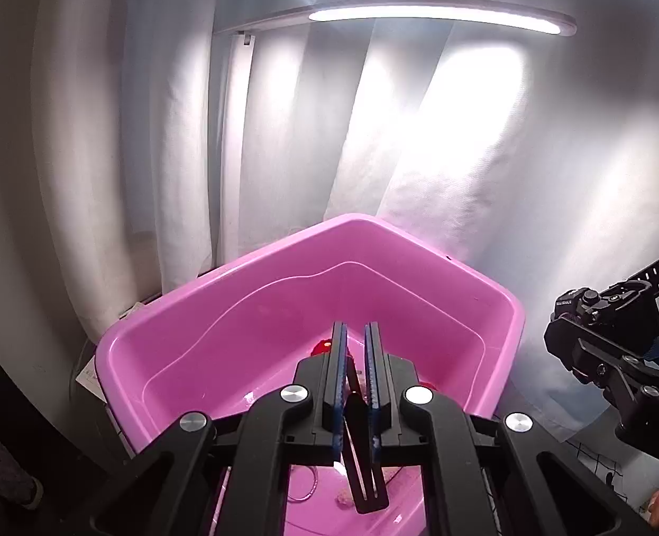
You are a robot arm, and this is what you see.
Depth reading at the spot at (404, 447)? In centimeters, please. Format: JSON
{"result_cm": 6.6}
Measure how far the spot at (105, 305) and the spot at (387, 137) are from each other. In centimeters, please. Format: JSON
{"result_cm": 44.6}
how far apart the spot at (404, 447) and the spot at (392, 390)
In centimeters, please. Format: JSON
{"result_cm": 2.1}
